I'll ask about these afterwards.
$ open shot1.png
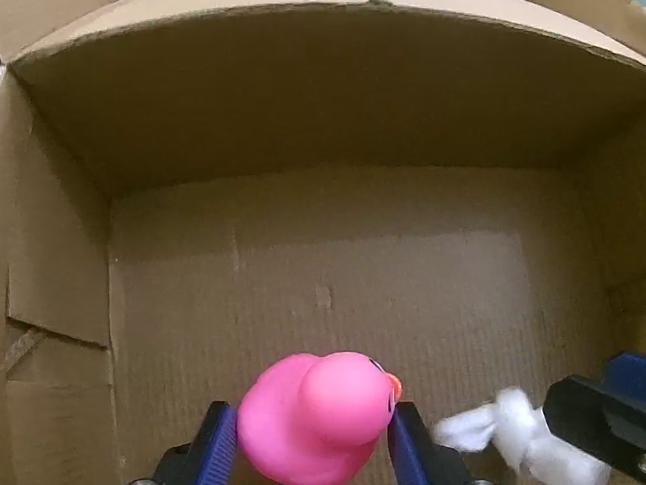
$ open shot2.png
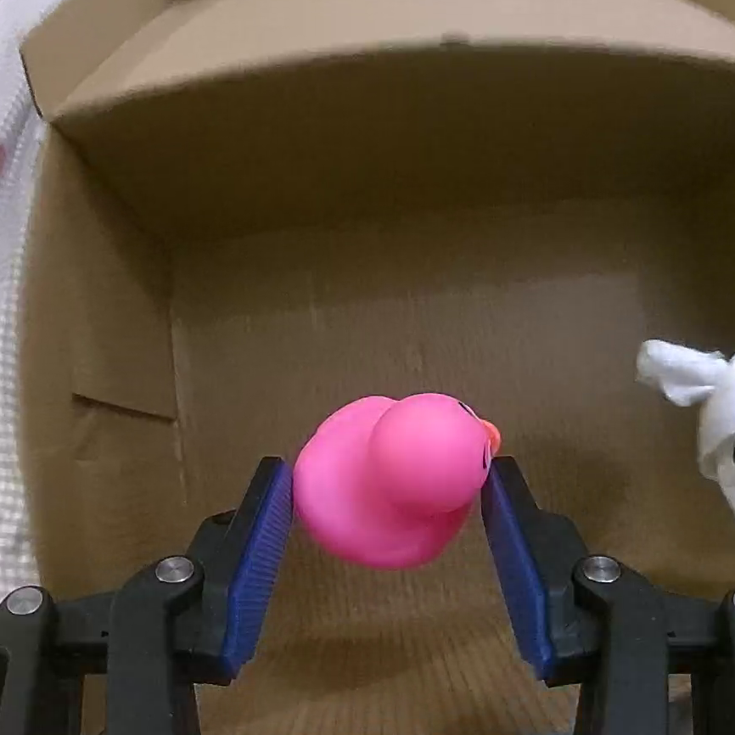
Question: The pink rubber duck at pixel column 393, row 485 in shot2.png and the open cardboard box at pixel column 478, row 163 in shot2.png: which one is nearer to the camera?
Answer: The pink rubber duck, it seems.

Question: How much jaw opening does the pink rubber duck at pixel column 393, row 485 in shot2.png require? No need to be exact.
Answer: Around 4 centimetres across.

